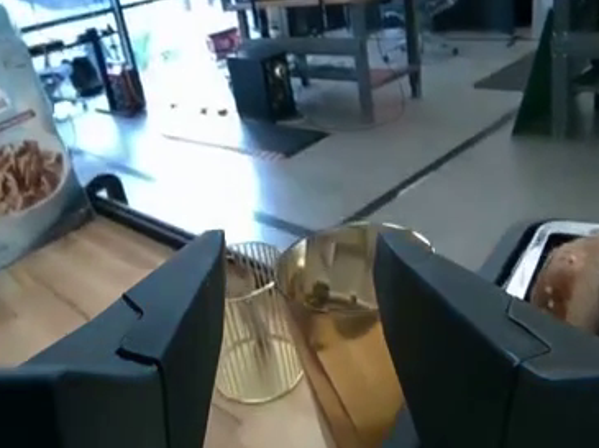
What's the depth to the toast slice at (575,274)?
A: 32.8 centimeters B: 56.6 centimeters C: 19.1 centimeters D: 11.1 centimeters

C

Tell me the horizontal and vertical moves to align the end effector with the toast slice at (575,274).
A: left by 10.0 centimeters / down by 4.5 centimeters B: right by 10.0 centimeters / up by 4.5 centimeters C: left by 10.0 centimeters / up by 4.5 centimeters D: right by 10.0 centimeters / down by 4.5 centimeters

D

